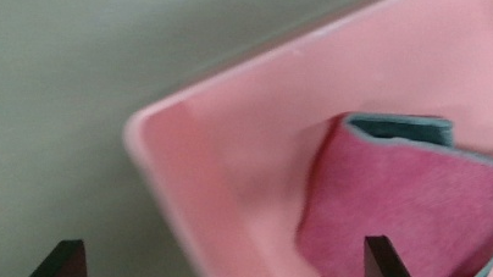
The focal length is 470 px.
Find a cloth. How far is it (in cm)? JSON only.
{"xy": [420, 212], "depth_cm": 31.0}
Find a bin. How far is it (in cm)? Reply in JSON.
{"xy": [232, 267], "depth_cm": 27.0}
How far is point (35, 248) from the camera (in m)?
0.333
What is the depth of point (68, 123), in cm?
31.7
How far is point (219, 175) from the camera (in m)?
0.325
